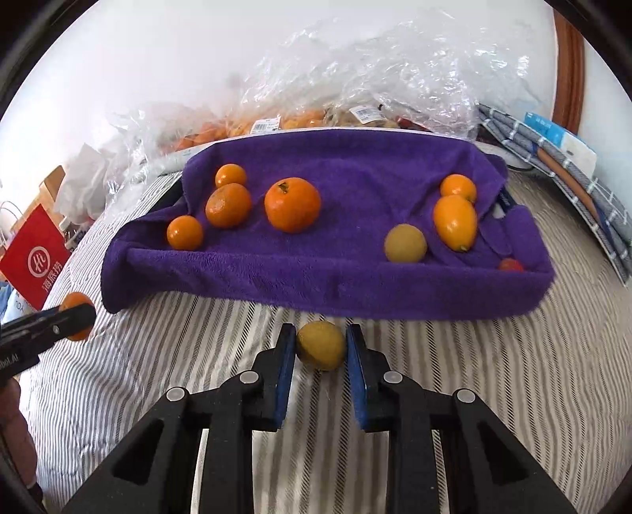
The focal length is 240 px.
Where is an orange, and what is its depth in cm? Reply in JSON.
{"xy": [292, 202], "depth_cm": 16.5}
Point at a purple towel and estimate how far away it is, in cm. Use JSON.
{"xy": [376, 181], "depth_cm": 21.3}
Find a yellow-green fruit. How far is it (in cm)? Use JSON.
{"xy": [321, 346], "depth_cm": 10.6}
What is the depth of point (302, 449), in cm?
9.3
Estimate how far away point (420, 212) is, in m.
0.18
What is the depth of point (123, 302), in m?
0.16
